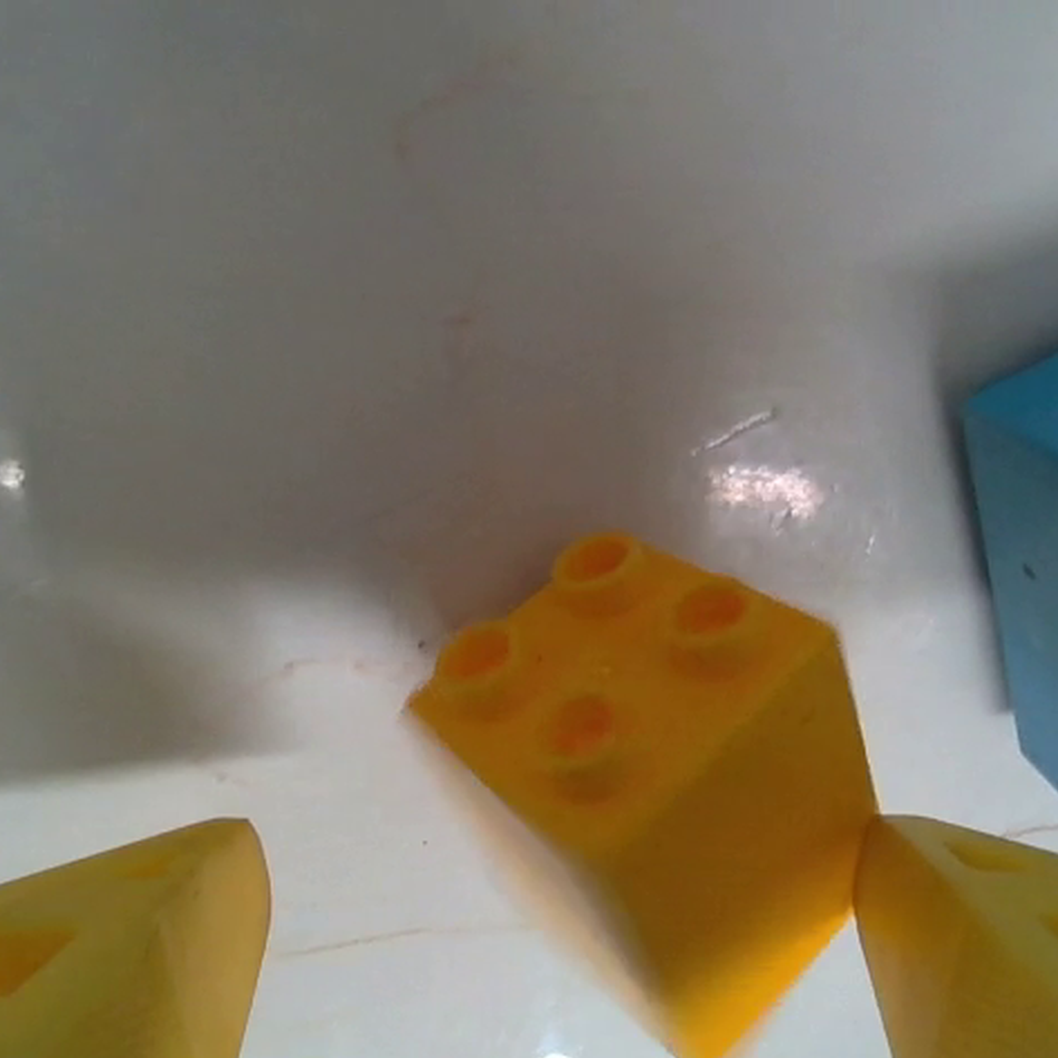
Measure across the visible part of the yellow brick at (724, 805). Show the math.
True span: about 4.7 cm
Endpoints: (549, 579), (829, 939)
Span in pixels = sqrt((829 - 549)^2 + (939 - 579)^2) = 456 px
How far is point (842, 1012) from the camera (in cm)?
16.5
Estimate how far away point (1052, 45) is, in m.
0.086
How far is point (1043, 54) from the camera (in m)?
0.086
